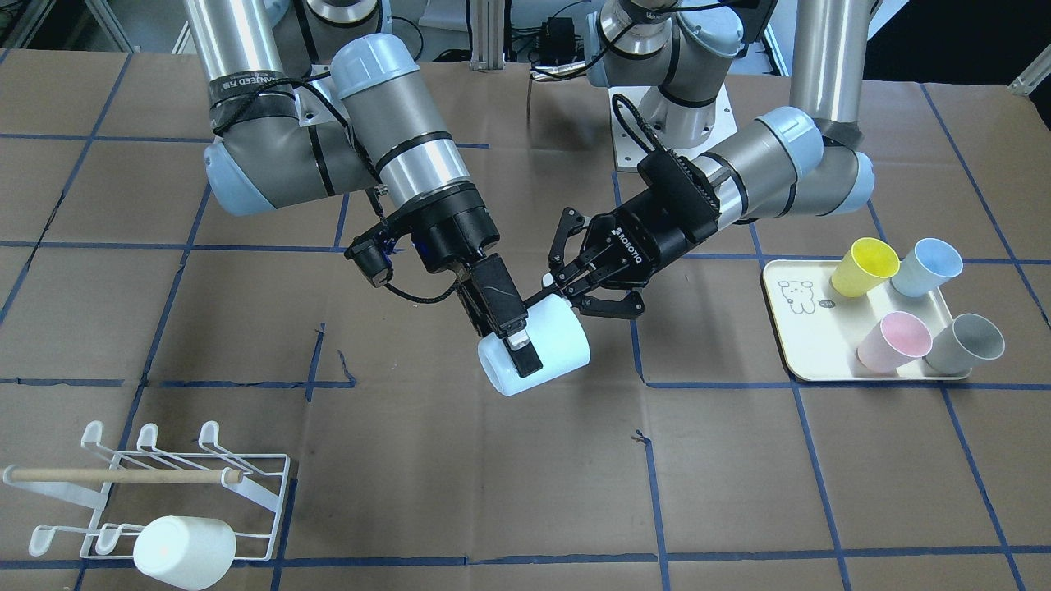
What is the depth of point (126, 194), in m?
0.994
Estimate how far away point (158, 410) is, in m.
0.807
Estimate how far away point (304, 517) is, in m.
0.748
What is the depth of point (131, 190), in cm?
99.6
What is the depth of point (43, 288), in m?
0.902
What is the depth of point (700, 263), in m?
0.985
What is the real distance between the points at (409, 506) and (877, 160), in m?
1.082
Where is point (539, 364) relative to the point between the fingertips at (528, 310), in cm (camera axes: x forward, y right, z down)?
-5.2, 1.0, 4.6
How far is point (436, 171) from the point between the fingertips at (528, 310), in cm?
15.4
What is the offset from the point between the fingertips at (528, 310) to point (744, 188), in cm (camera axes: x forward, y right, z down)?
-0.2, 20.5, -11.6
